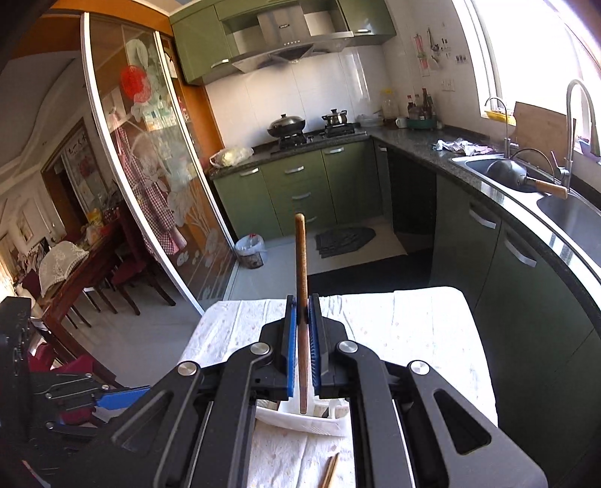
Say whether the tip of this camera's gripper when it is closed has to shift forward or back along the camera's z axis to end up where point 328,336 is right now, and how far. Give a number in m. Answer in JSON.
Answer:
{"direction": "back", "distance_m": 0.039}

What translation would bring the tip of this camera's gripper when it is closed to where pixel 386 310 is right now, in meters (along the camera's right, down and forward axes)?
(0.168, 0.083, 0.283)

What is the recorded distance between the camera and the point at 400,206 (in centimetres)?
136.0

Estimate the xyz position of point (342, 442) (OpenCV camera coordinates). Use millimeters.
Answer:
(62, 273, 236)

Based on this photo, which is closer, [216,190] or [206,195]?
[206,195]

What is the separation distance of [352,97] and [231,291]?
2.028 metres

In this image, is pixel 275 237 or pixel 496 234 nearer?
pixel 496 234

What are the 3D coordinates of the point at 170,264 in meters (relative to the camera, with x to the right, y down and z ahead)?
(-0.662, 0.086, 1.064)

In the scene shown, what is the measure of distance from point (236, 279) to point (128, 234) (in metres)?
0.948

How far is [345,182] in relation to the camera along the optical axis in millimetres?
1735

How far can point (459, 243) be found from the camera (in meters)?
0.720

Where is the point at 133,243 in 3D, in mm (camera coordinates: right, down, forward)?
(-1218, -37, 1399)

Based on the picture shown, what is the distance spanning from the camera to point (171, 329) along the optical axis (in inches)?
59.15

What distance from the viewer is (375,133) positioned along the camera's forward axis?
1483 millimetres

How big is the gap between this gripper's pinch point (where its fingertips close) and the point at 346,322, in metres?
0.320

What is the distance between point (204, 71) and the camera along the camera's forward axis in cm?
133.5

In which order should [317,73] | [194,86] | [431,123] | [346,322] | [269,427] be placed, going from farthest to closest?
1. [317,73]
2. [194,86]
3. [431,123]
4. [346,322]
5. [269,427]

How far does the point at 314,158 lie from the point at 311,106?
68.9 cm

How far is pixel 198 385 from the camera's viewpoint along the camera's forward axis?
63 millimetres

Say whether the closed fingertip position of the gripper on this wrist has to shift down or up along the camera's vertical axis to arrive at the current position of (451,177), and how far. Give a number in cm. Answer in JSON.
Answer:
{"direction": "up", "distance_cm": 28.9}

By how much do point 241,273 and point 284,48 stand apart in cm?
184.6

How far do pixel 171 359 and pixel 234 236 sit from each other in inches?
46.31

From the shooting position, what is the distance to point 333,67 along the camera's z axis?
1.634 m

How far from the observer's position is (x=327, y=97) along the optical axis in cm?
180.5

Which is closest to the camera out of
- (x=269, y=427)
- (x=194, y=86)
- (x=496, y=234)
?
(x=269, y=427)

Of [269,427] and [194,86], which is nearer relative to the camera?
[269,427]

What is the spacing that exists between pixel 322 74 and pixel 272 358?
230.0 cm
